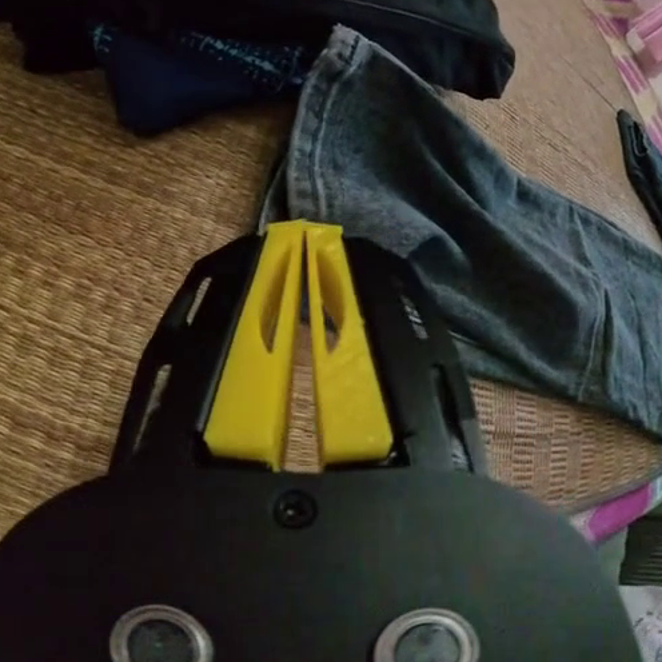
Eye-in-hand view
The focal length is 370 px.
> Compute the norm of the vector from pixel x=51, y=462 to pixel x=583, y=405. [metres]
0.54
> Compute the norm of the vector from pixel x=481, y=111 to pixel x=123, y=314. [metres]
0.47
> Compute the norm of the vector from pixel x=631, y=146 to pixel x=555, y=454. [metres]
0.81
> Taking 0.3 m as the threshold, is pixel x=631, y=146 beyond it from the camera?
Yep
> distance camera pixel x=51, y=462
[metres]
0.17
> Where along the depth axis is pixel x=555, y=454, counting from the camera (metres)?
0.40
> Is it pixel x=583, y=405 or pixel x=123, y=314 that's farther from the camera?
pixel x=583, y=405
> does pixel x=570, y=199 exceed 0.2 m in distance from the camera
Yep
